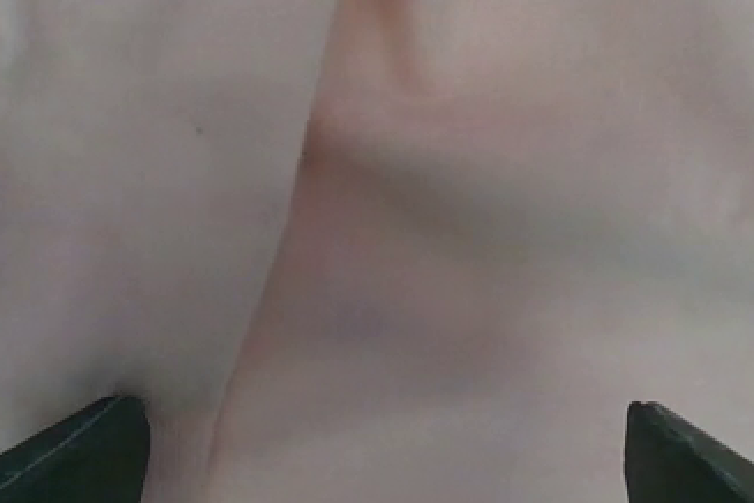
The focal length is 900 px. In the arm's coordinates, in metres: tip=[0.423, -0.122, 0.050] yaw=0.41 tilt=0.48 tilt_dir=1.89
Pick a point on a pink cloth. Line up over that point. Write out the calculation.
Pink cloth: pixel (409, 91)
Where the gripper would land: (381, 329)
Gap right in the image ≈ 0.005 m
Gap up in the image ≈ 0.048 m
Image right, in the arm's axes = (cos(yaw), sin(yaw)) = (cos(0.41), sin(0.41)) = (0.917, 0.399)
Image up, in the arm's axes = (-sin(yaw), cos(yaw)) = (-0.399, 0.917)
Move = gap right × image right + gap up × image up = 0.005 × (0.917, 0.399) + 0.048 × (-0.399, 0.917) = (-0.015, 0.046) m
New position = tip + move = (0.423, -0.122) + (-0.015, 0.046) = (0.408, -0.076) m
Length of the move = √((-0.015)² + 0.046²) = 0.048 m
Already lined up (within 0.02 m)? 0.048 ≥ 0.02, so no
